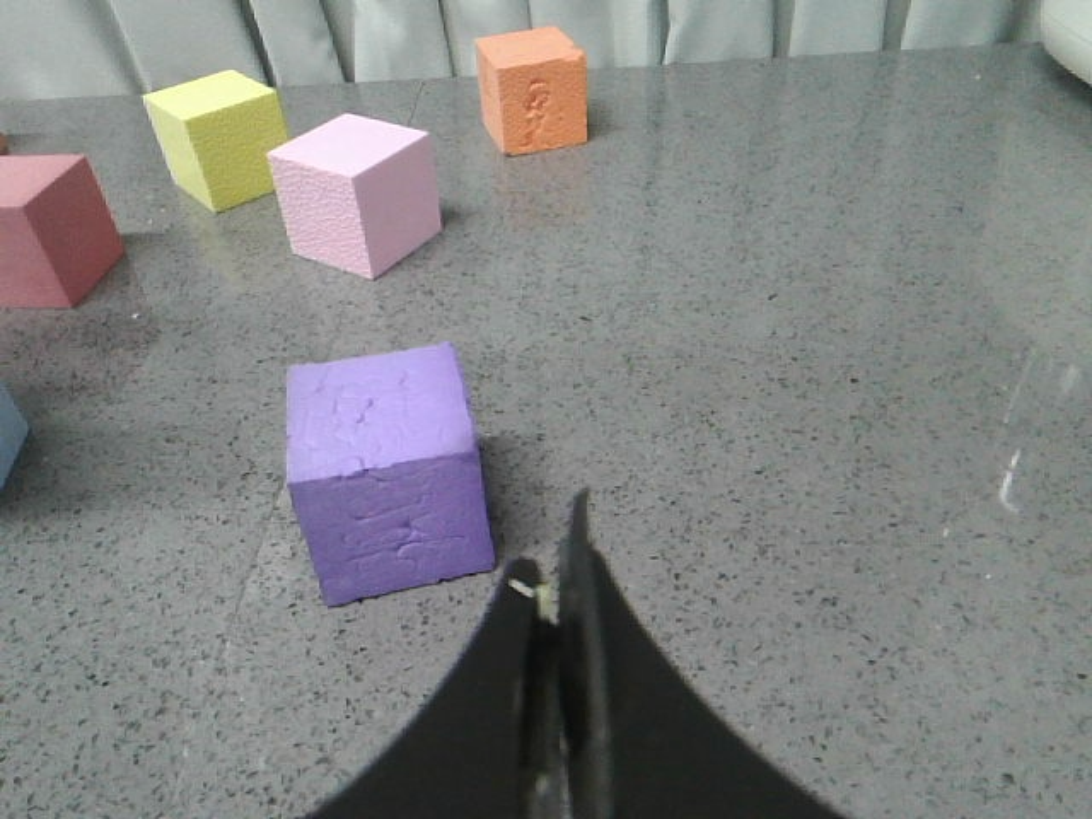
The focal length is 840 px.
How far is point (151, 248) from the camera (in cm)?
49.7
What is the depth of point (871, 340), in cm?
38.6
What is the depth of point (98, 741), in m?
0.26
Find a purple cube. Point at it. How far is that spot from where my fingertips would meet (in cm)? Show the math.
Where the fingertips would meet: at (562, 620), depth ≈ 11.7 cm
Purple cube: at (384, 464), depth ≈ 25.6 cm
Forward = object depth - fingertip depth = 25.6 - 11.7 = 13.9 cm
Right of the fingertips ≈ -5.0 cm
Down from the fingertips ≈ -0.9 cm
Distance = √(forward² + right² + down²) = √(13.9² + (-5.0)² + (-0.9)²) = 14.8 cm
